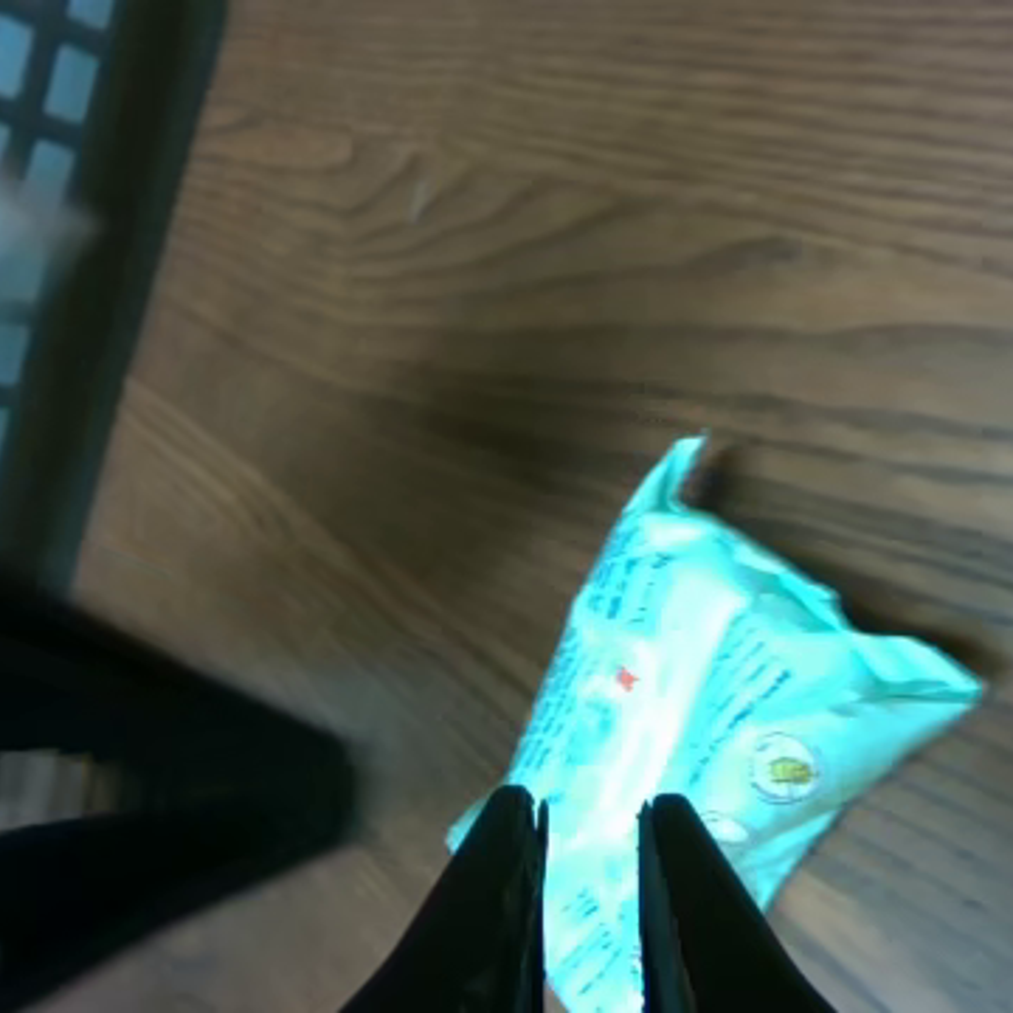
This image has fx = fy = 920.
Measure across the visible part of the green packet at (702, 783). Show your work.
Real size ~ 6.1 cm
Opposite edges: (557, 655), (794, 863)
Size in pixels = sqrt((794 - 557)**2 + (863 - 655)**2) = 315 px
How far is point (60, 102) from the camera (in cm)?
34.4
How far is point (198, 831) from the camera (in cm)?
15.2
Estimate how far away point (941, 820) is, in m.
0.17
